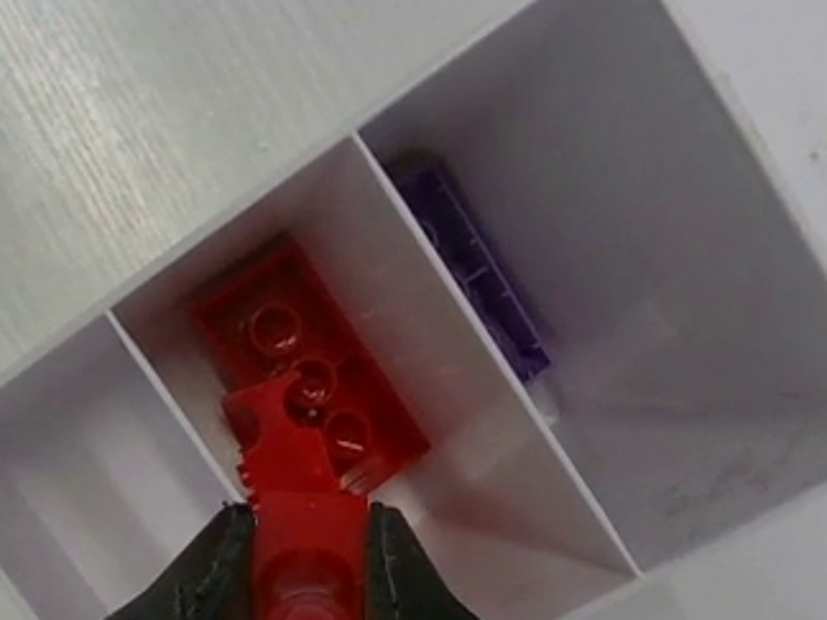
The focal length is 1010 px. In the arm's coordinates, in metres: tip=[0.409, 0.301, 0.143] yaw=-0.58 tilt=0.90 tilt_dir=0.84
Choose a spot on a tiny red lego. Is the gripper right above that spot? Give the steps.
Tiny red lego: pixel (307, 613)
Spot straight below the gripper: (309, 527)
Error right in the picture ~ -0.002 m
Error up in the picture ~ -0.010 m
Picture right, in the arm's axes = (cos(yaw), sin(yaw)) = (cos(-0.58), sin(-0.58)) = (0.836, -0.548)
Picture up, in the arm's axes = (-sin(yaw), cos(yaw)) = (0.548, 0.836)
Move = error right * picture right + error up * picture up = -0.002 * (0.836, -0.548) + (-0.010) * (0.548, 0.836) = (-0.007, -0.007) m
Goal = tip + move = (0.409, 0.301) + (-0.007, -0.007) = (0.402, 0.294) m
Distance to move = sqrt((-0.007)**2 + (-0.007)**2) = 0.010 m
Lined up (within 0.02 m)? 0.010 < 0.02, so yes
